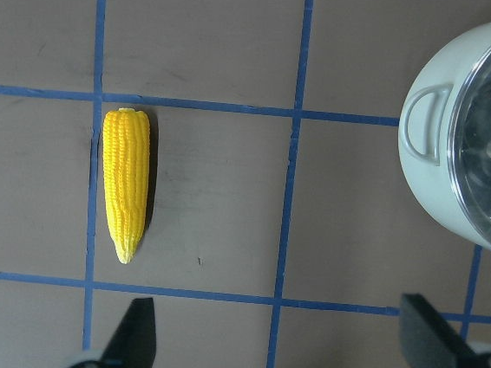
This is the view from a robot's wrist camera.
Q1. Ignore everything else; how wide is the corn at x=125, y=125? [m]
A1. Approx. 0.047 meters

Q2. How far is the corn at x=125, y=125 from where the picture was taken? [m]
A2. Approx. 0.442 meters

Q3. I'd like the real length of the corn at x=125, y=125, please. [m]
A3. Approx. 0.182 meters

